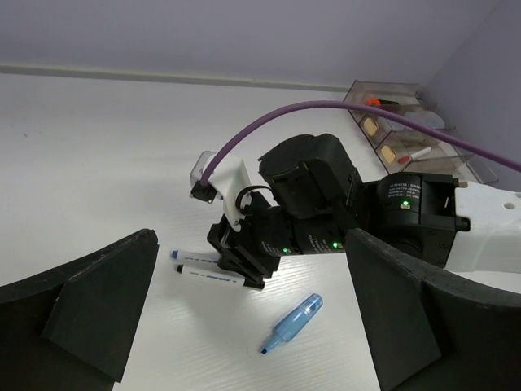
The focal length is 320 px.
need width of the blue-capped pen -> The real-world width of the blue-capped pen is close to 2.5 cm.
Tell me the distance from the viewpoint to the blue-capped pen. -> From where the picture was taken, the blue-capped pen is about 41.4 cm away.
